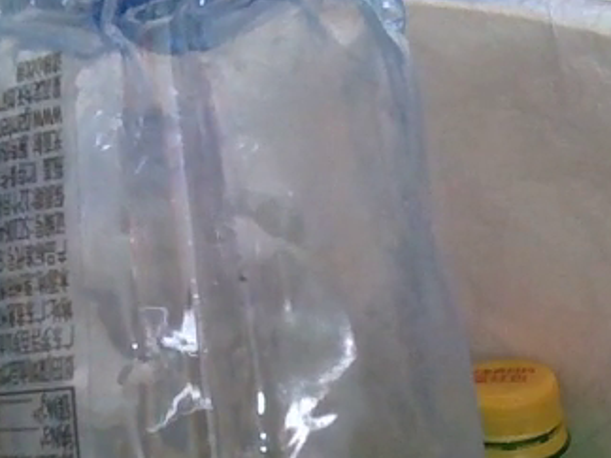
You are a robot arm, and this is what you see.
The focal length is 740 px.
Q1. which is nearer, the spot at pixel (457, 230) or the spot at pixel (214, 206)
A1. The spot at pixel (214, 206), it seems.

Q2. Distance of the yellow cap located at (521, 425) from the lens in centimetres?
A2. About 20.5 centimetres from the camera.

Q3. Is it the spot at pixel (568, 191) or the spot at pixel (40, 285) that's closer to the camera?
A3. The spot at pixel (40, 285).

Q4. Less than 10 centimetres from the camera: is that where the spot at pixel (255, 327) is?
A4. Yes

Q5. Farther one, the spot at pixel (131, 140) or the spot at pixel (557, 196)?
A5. The spot at pixel (557, 196), by depth.

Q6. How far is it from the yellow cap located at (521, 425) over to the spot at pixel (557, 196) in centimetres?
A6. I'd say 6.6 centimetres.

